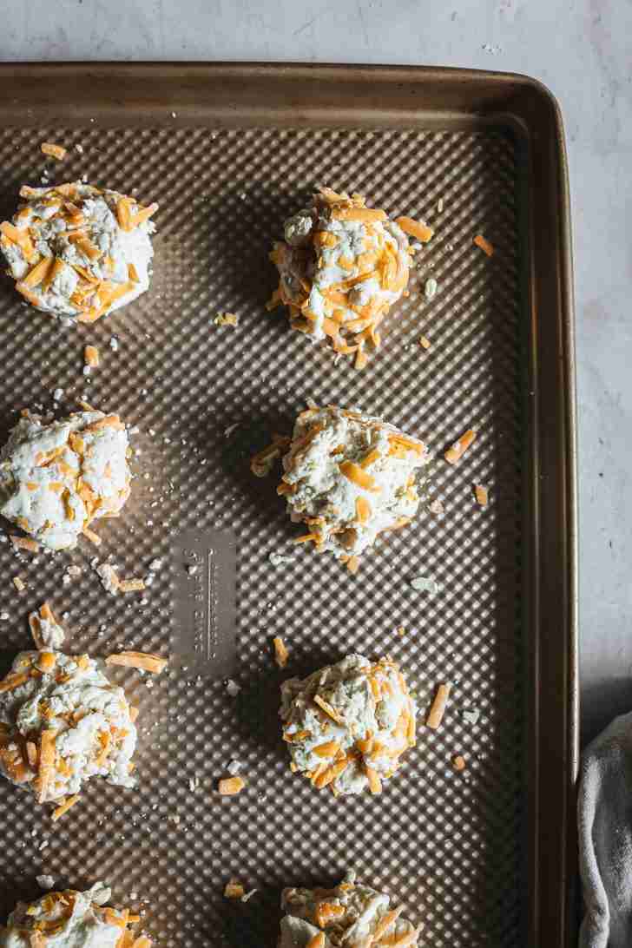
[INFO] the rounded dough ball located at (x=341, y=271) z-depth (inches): 19.2
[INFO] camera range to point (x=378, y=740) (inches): 19.1
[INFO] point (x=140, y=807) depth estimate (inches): 20.2
